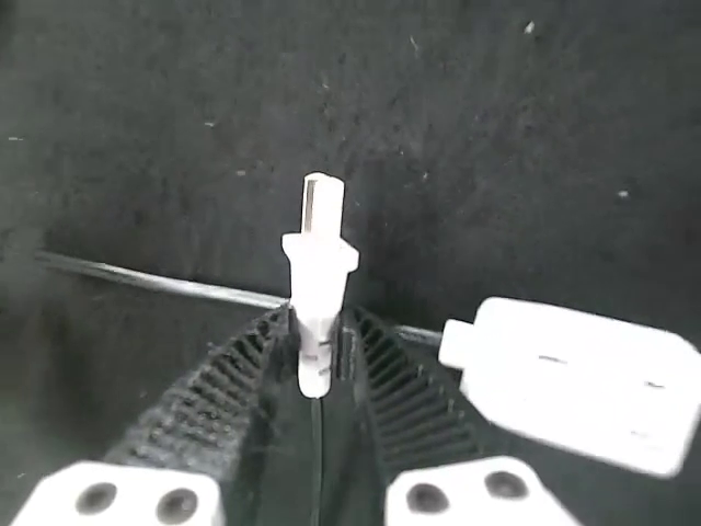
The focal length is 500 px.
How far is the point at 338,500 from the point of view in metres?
0.15

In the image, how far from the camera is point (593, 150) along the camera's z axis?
0.12m

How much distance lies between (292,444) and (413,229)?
0.08 meters

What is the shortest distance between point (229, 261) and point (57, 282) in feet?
0.21

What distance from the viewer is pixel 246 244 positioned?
0.490 ft

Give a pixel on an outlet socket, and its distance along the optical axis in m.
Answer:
(570,379), 0.110 m

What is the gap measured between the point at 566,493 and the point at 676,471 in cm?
2.7

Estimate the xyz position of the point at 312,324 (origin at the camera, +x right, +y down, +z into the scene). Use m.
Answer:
(-0.008, 0.017, 0.123)

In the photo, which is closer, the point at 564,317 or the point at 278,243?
the point at 564,317

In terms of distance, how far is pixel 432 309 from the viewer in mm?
137

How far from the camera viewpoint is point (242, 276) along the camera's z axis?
0.15m

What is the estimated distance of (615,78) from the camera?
12.0cm

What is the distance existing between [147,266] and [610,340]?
0.431 feet

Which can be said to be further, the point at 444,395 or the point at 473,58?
the point at 473,58

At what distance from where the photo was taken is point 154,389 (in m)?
0.16

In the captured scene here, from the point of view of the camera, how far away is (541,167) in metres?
0.13

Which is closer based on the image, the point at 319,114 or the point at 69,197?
the point at 319,114

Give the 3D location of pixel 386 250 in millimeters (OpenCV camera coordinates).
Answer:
(12, -1, 139)

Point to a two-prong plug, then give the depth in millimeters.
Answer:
[314,258], 114 millimeters
